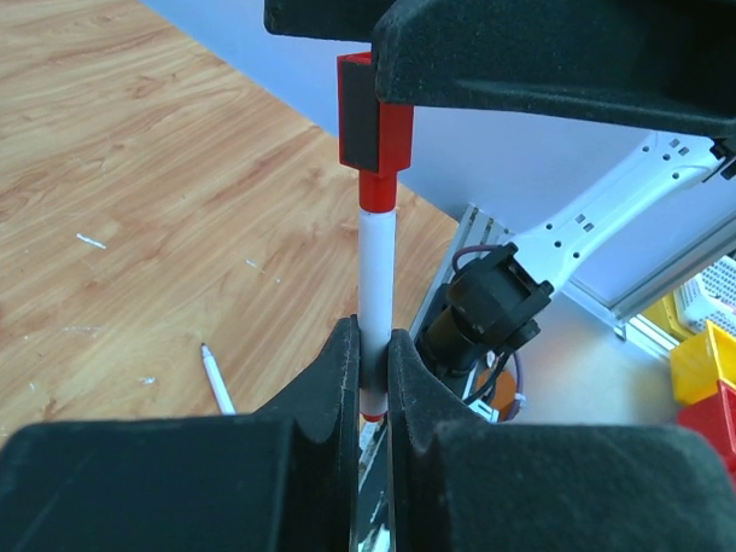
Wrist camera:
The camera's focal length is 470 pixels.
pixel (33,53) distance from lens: 531 millimetres
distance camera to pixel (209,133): 580 millimetres
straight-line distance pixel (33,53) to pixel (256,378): 455 millimetres
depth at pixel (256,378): 410 millimetres
